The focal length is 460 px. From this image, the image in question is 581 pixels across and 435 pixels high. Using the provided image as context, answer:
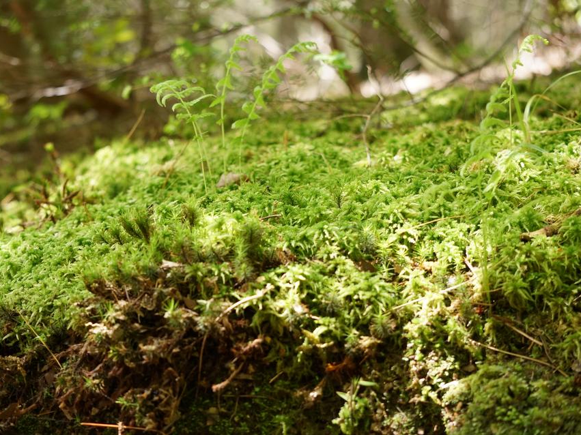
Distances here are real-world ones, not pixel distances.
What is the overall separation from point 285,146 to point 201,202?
107cm

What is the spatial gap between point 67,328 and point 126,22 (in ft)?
14.6

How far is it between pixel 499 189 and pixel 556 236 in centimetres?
46

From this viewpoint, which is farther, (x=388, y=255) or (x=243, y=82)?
(x=243, y=82)

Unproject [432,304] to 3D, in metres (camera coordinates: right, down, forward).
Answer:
(0.68, 0.42, 2.23)

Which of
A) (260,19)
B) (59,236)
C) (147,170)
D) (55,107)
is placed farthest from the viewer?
(55,107)

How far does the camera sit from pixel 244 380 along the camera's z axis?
2214 millimetres

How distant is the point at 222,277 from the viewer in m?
2.27

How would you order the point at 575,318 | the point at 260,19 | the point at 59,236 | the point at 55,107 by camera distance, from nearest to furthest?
the point at 575,318
the point at 59,236
the point at 260,19
the point at 55,107

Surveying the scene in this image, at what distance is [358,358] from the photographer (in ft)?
7.17

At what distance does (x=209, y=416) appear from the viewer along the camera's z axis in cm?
220

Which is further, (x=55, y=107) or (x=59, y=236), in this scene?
(x=55, y=107)

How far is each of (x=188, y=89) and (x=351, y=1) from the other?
7.59 feet

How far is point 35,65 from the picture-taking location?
513 centimetres

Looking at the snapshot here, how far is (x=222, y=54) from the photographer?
457cm

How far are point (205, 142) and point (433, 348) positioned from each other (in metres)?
2.68

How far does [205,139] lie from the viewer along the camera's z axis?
417 centimetres

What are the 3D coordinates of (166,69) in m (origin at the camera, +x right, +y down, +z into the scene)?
(-1.72, -2.06, 6.40)

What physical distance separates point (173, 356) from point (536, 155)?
2.18 meters

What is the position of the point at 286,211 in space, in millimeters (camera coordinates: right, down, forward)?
(-25, -39, 2768)

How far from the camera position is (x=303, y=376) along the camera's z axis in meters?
2.22

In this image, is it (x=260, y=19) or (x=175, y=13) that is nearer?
(x=260, y=19)

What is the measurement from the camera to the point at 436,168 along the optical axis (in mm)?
3064
